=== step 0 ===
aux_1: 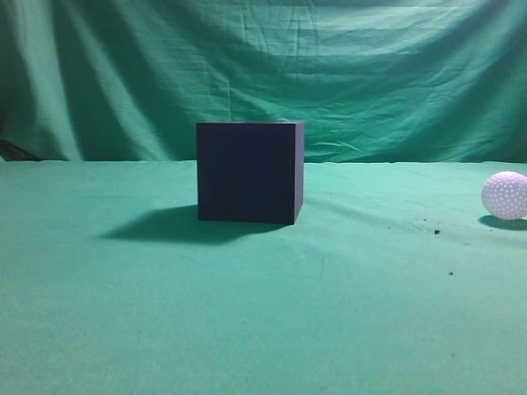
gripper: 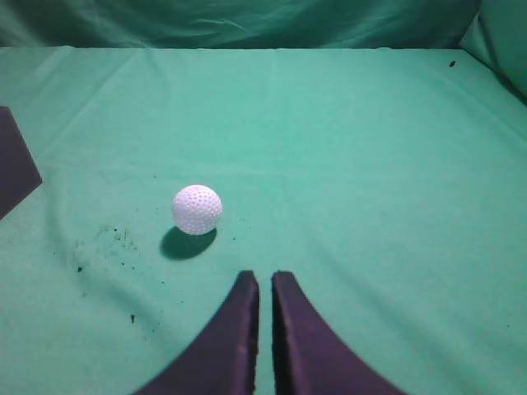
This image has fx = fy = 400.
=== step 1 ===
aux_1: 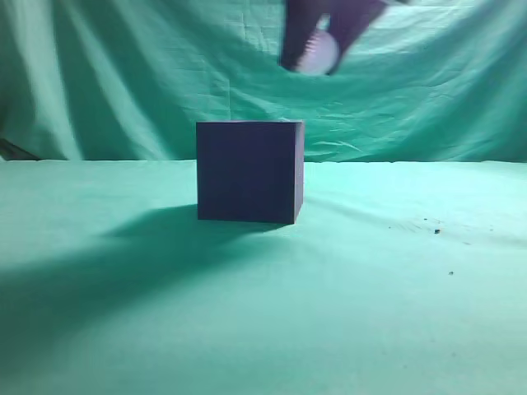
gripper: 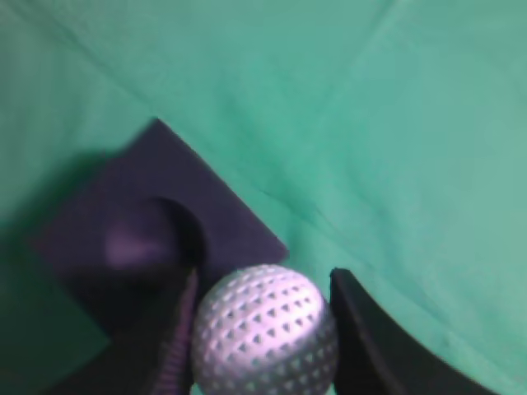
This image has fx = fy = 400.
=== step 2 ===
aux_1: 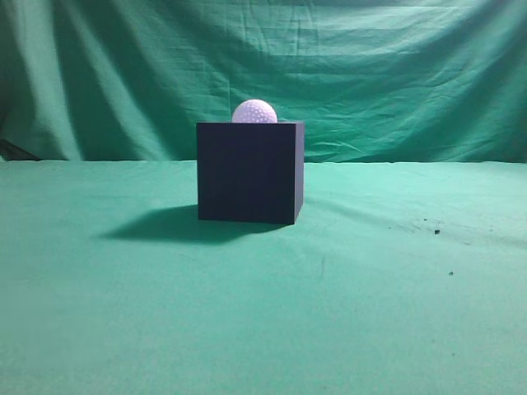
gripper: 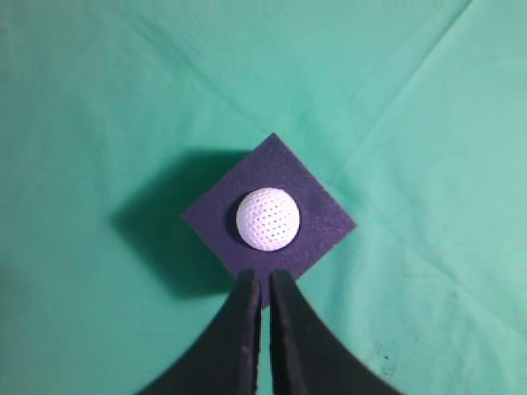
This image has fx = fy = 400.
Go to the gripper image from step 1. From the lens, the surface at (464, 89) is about 10 inches away.
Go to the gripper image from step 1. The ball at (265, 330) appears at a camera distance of 4 inches.
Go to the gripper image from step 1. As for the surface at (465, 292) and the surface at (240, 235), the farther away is the surface at (465, 292).
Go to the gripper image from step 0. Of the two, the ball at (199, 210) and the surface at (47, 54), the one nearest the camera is the ball at (199, 210).
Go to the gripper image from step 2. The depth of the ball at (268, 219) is 10 inches.
